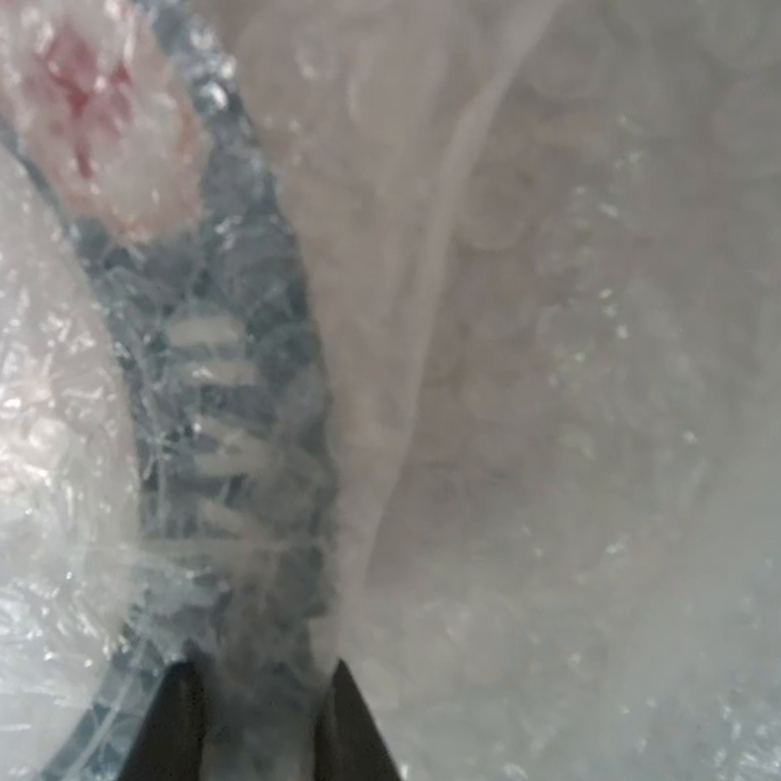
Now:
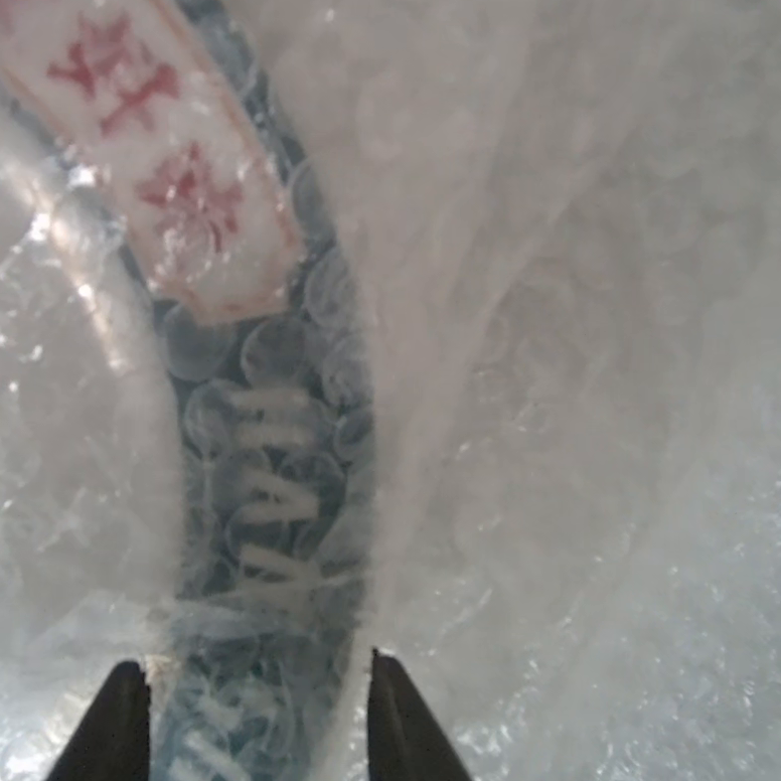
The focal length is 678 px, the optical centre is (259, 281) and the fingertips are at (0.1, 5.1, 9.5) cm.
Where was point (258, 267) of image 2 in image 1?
[162, 168]
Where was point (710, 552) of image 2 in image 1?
out of view
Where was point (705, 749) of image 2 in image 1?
out of view
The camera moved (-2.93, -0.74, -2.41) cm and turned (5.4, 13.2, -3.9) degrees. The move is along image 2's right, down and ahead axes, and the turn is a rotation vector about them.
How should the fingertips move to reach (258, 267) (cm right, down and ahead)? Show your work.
In image 1: (162, 168)
Lens distortion: small
Corrected for the turn = (162, 168) rotated by (-5.4, -13.2, 3.9) degrees = (3, 216)
Disparity in x = 3 − 258 = -255 px
Pixels from centre = 3 − 259 = -256 px
Depth = (focal length × move right − pixels from centre × move ahead) / disparity = (678 × (-2.93) − (-256) × (-2.41)) / (-255) = (-1986.54 − 616.96) / (-255) = -2603.5 / (-255) = 10.2 cm
Right of the camera = (x − centre x) × depth / focal length = (258 − 259) × 10.2 / 678 = 0.0 cm
Down from the camera = (y − centre y) × depth / focal length = (267 − 281) × 10.2 / 678 = -0.2 cm
Offset = (right, down, depth) − fingertips = (0.0, -0.2, 10.2) − (0.1, 5.1, 9.5) = (-0.1, -5.3, 0.7) cm
Would closing now pinch that exact spot? no
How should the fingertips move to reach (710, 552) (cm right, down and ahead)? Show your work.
In image 1: out of view, so can't triangulate
Estimated depth ≈ 15.2 cm
Right of the camera ≈ 10.1 cm
Down from the camera ≈ 5.7 cm
Offset = (right, down, depth) − fingertips = (10.1, 5.7, 15.2) − (0.1, 5.1, 9.5) = (10.0, 0.6, 5.7) cm
Would closing now pinch that exact spot? no
